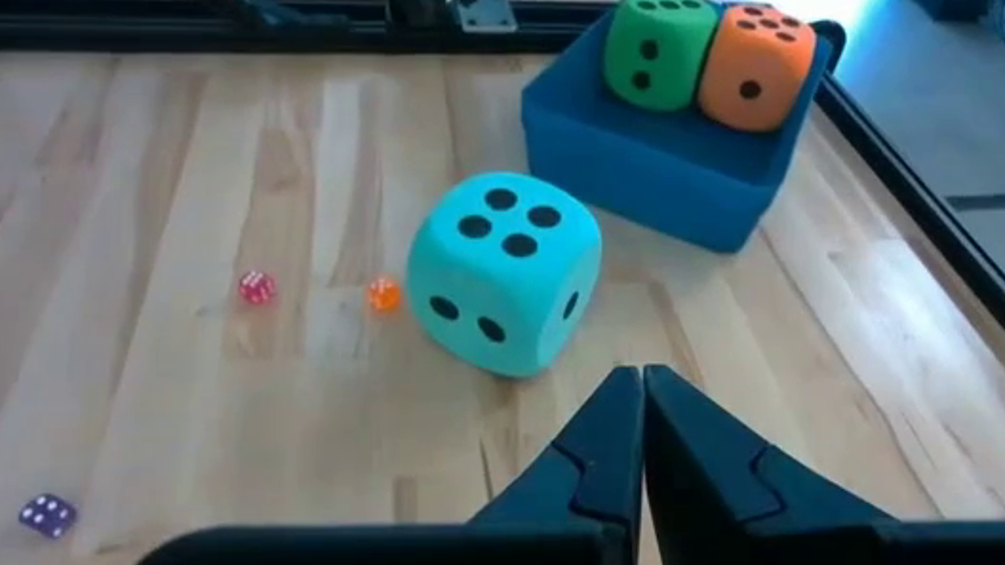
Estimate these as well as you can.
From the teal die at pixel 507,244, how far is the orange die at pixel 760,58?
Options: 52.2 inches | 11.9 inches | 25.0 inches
11.9 inches
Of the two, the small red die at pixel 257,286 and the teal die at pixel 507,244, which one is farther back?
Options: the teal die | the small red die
the small red die
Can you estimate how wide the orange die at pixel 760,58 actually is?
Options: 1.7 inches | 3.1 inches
3.1 inches
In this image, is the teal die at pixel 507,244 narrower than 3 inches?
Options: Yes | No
No
